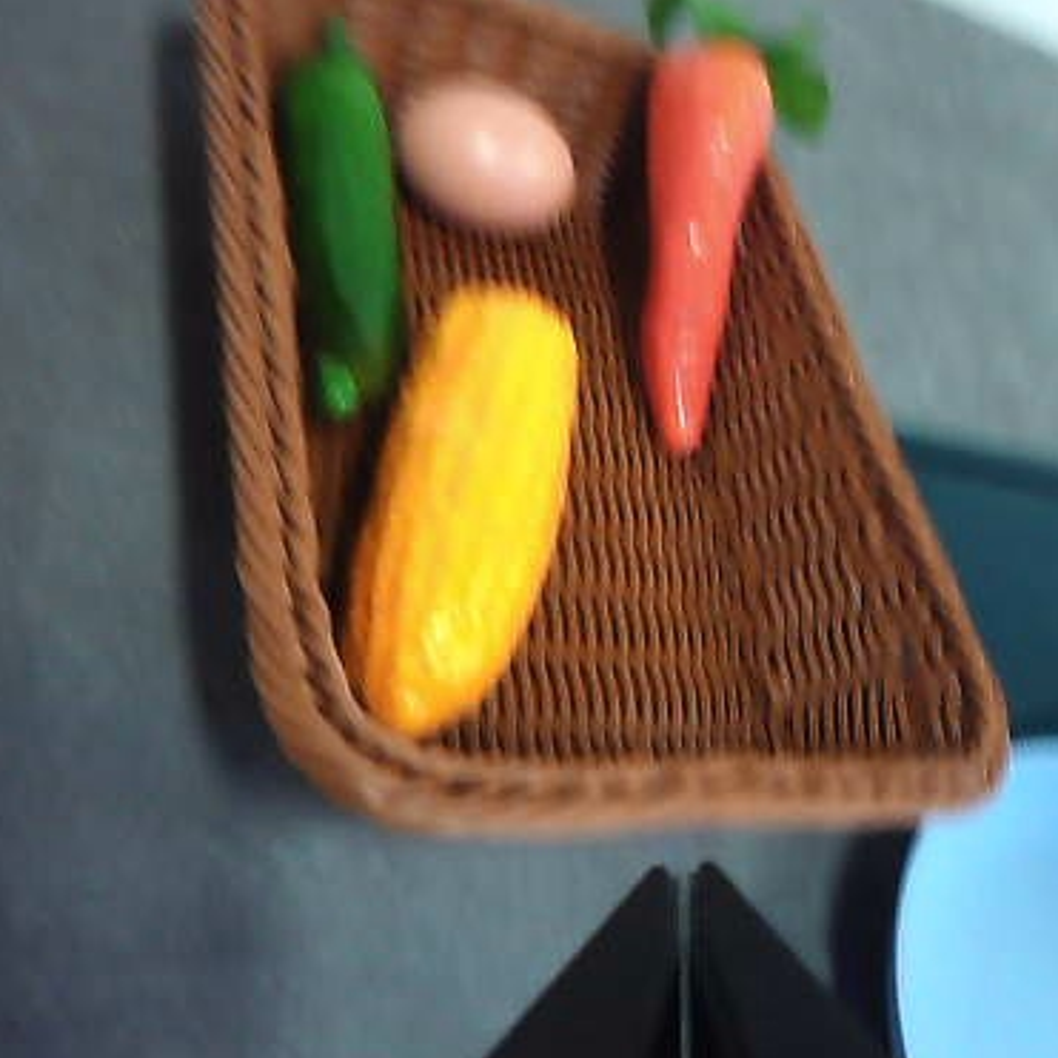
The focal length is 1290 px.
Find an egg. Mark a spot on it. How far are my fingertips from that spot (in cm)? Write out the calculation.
Where the fingertips would meet: at (696, 900), depth ≈ 12.3 cm
Egg: at (489, 155), depth ≈ 42.8 cm
Ahead = object depth − fingertip depth = 42.8 − 12.3 = 30.5 cm
Right of the fingertips ≈ -6.6 cm
Down from the fingertips ≈ -17.3 cm
Total distance = √(ahead² + right² + down²) = √(30.5² + (-6.6)² + (-17.3)²) = 35.7 cm
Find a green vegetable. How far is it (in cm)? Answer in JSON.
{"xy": [346, 201], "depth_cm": 37.1}
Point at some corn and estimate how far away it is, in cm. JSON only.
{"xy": [466, 503], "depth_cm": 30.9}
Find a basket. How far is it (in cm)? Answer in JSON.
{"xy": [751, 677], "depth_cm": 39.9}
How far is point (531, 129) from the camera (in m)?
0.44
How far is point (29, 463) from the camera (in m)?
0.33
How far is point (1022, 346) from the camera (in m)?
0.62
